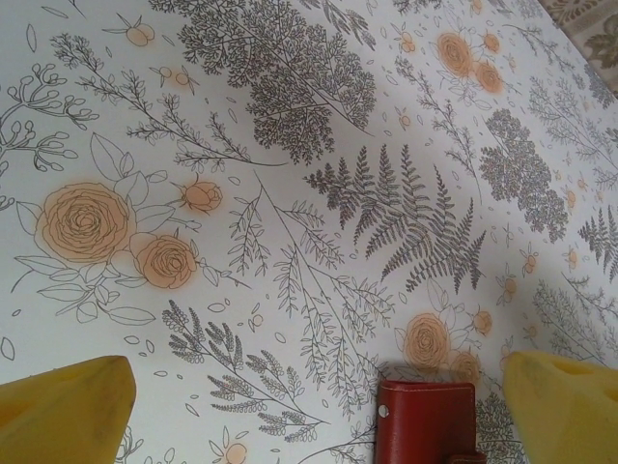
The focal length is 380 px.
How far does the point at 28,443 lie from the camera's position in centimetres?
6.2

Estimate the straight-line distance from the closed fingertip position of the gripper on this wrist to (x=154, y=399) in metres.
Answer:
0.124

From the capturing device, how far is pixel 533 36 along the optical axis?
37.6 centimetres

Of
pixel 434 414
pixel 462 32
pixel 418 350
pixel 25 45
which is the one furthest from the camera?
pixel 462 32

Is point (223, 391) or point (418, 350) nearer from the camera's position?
point (223, 391)

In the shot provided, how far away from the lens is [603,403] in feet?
0.212

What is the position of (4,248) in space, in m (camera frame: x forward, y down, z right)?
(0.162, 0.007, -0.134)

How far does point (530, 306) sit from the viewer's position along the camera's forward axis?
1.014ft

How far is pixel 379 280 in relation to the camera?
0.247 m

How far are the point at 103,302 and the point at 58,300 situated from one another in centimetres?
1.8

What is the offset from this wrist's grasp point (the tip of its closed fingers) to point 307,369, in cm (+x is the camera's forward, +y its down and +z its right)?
(12.1, 4.4, -0.5)

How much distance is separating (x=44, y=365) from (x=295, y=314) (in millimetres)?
121

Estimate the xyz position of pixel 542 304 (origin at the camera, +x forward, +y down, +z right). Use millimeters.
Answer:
(316, 60, 195)

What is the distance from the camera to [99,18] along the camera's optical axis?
0.195 m

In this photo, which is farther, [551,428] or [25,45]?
[25,45]

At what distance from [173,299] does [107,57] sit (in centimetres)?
13.0

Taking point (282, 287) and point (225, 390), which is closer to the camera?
point (225, 390)

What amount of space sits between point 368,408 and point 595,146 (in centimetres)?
37.3

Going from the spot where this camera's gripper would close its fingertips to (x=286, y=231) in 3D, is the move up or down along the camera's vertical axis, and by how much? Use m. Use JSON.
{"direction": "up", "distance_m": 0.035}

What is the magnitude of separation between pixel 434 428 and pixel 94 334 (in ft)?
0.643

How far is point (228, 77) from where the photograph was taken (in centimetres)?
22.2

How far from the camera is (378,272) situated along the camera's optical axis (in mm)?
247

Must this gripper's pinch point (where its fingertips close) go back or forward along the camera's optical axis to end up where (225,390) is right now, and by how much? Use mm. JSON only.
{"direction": "forward", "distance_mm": 100}

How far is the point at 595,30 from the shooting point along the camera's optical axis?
16.68 inches

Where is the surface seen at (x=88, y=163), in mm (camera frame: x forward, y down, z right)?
(182, -34, -109)

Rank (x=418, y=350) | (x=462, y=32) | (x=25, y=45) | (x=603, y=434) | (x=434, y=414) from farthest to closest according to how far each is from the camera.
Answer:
(x=462, y=32), (x=418, y=350), (x=434, y=414), (x=25, y=45), (x=603, y=434)

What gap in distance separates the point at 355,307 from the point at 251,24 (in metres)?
0.189
